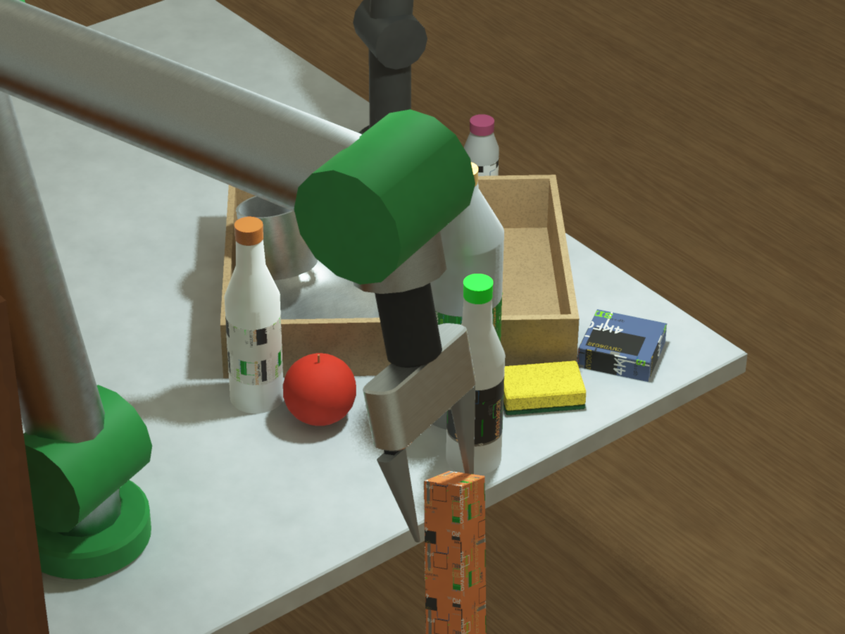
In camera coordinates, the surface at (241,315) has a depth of 2.3 metres.
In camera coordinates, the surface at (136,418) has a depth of 2.2 metres.
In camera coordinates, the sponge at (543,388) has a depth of 2.4 metres.
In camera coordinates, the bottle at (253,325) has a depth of 2.4 metres.
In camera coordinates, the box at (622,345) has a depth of 2.5 metres.
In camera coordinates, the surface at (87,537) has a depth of 2.2 metres.
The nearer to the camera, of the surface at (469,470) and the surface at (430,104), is the surface at (469,470).
